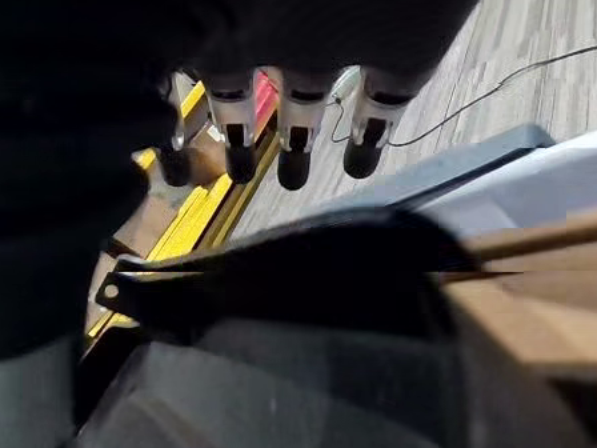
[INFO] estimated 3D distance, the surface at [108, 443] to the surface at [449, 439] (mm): 160
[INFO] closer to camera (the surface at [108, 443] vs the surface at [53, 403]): surface at [53, 403]
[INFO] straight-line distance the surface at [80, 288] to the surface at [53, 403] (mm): 26
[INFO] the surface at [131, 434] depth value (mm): 175
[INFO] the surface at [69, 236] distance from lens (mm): 60
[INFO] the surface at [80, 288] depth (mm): 70
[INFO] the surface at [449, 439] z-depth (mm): 86
